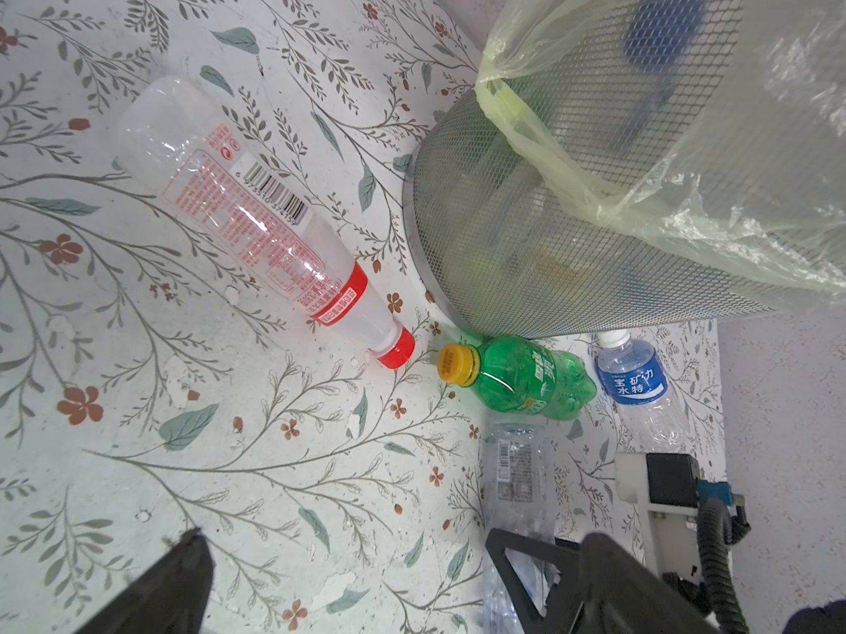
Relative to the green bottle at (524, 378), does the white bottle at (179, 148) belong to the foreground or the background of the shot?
the foreground
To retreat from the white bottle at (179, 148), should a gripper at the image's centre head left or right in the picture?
right
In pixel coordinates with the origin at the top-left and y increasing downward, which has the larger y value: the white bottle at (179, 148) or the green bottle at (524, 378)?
the green bottle
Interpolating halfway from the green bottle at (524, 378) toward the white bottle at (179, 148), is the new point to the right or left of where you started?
left
